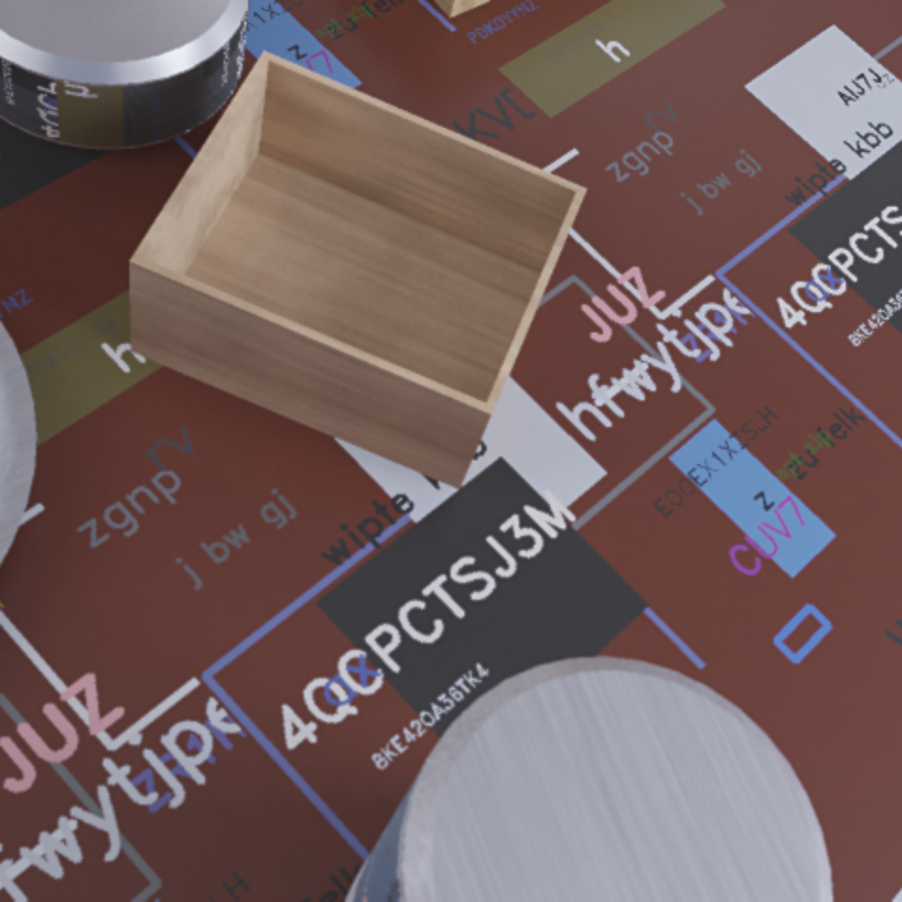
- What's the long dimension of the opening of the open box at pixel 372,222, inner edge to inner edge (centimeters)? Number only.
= 9.1
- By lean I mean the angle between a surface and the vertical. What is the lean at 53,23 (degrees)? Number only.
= 90
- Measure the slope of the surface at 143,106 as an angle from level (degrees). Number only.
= 90
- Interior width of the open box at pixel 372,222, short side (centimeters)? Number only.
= 7.5
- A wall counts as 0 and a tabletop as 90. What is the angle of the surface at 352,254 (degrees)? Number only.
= 90
